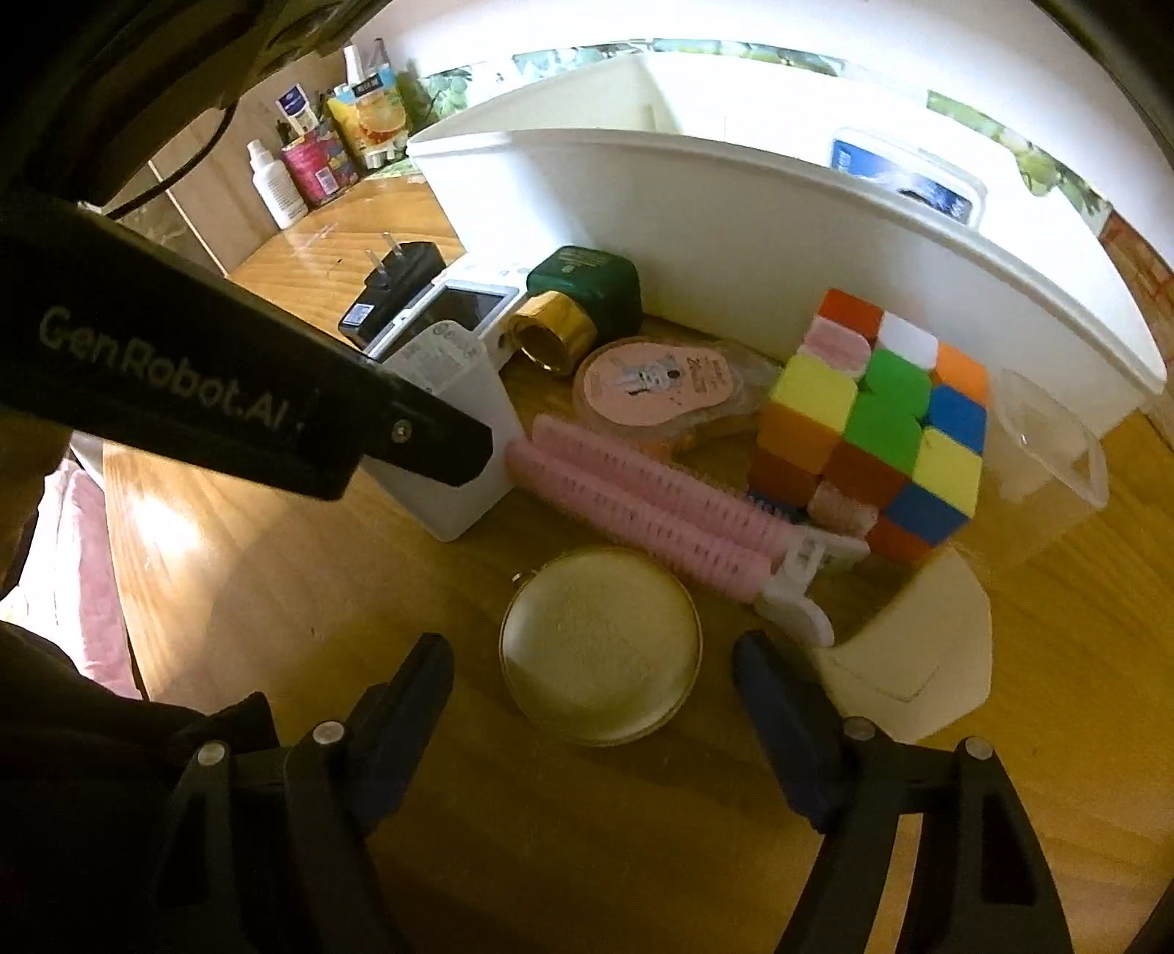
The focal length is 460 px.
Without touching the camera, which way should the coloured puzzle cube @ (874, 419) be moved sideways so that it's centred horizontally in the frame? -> left
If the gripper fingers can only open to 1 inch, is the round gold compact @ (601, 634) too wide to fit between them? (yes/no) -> yes
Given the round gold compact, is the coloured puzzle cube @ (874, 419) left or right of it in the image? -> right
